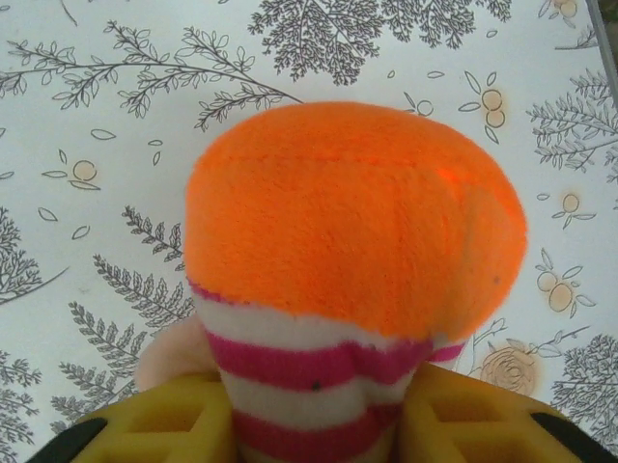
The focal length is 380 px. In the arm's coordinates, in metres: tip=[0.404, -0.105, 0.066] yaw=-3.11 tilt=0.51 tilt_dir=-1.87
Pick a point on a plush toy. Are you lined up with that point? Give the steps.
Plush toy: pixel (352, 222)
Spot straight below the gripper: (316, 374)
Gap right in the image ≈ 0.000 m
Gap up in the image ≈ 0.036 m
Image right, in the arm's axes = (cos(yaw), sin(yaw)) = (cos(-3.11), sin(-3.11)) = (-1.000, -0.032)
Image up, in the arm's axes = (-sin(yaw), cos(yaw)) = (0.032, -1.000)
Move = gap right * image right + gap up * image up = 0.000 * (-1.000, -0.032) + 0.036 * (0.032, -1.000) = (0.001, -0.036) m
Goal = tip + move = (0.404, -0.105) + (0.001, -0.036) = (0.405, -0.141) m
Length of the move = sqrt(0.001^2 + (-0.036)^2) = 0.036 m
Lined up (within 0.02 m)? 0.036 >= 0.02, so no
